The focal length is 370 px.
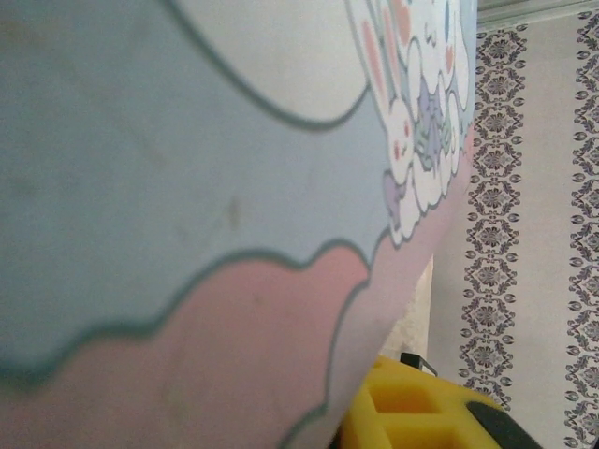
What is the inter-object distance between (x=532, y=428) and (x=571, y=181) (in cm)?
34.7

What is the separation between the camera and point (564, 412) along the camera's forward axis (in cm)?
48.5

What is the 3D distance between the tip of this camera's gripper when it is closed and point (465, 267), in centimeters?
54.2

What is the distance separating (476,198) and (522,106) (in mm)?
155

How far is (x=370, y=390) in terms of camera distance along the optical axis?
7.0 centimetres

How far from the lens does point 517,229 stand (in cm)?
53.9

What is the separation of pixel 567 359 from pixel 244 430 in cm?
59.9

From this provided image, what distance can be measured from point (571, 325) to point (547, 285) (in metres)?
0.057

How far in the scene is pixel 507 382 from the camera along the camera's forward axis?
52.0 centimetres

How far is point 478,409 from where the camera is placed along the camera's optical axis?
0.205ft

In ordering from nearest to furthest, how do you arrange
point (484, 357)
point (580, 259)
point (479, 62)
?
1. point (580, 259)
2. point (484, 357)
3. point (479, 62)

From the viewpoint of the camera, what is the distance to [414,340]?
425 mm

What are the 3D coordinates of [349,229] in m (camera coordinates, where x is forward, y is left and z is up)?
(0.064, -0.010, 0.000)

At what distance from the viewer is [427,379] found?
0.073m

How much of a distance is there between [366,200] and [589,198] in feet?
1.923

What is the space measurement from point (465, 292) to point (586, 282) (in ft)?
0.495

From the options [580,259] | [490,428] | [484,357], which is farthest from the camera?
[484,357]

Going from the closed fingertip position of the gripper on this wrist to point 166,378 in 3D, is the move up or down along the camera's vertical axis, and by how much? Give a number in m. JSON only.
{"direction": "up", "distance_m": 0.017}

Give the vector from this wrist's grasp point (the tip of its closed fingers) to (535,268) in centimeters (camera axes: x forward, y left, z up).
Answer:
(42.7, -34.6, -2.5)

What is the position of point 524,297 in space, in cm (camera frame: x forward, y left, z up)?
(52.3, -33.2, -10.1)

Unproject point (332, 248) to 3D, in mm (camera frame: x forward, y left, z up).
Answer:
(61, -7, -3)

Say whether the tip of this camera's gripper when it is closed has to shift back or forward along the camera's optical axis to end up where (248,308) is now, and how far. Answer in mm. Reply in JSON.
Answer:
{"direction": "back", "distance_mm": 44}

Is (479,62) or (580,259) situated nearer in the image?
(580,259)

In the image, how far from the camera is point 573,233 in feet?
1.658

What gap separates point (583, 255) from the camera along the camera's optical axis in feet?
1.628

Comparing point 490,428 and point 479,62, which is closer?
point 490,428

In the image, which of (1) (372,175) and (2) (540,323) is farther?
(2) (540,323)
